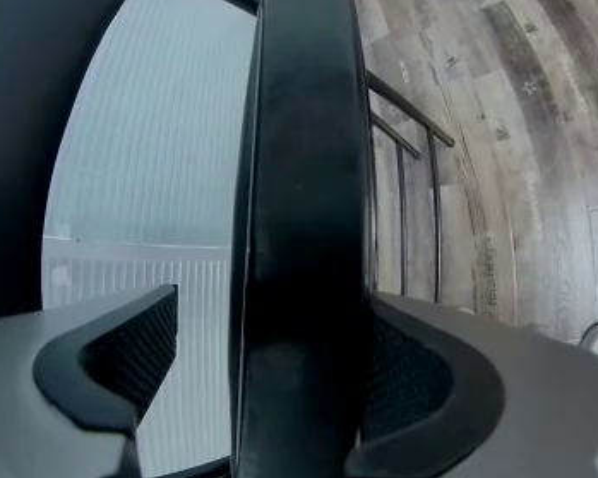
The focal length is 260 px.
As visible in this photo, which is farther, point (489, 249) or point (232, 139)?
point (232, 139)

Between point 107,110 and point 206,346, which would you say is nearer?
point 107,110

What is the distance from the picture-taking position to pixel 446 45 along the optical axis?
0.54 m

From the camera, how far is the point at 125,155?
19.02 inches

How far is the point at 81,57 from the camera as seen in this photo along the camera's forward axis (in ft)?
0.45

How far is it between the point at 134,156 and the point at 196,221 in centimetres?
22.7

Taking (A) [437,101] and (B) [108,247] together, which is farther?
(A) [437,101]

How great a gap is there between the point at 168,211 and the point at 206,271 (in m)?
0.18

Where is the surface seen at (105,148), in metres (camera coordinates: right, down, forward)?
(-0.427, -0.179, 0.444)

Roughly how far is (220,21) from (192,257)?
80.3 centimetres

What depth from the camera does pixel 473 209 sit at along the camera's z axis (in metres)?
0.56

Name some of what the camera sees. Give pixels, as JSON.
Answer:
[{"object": "seat", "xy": [307, 168]}]

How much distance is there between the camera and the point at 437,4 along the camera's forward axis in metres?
0.53

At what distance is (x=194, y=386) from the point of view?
0.60 m

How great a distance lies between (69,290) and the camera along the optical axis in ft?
1.30

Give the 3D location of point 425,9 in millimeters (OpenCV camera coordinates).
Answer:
(426, -664, 551)

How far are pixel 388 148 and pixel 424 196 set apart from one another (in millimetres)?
173

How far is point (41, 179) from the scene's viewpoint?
0.451ft
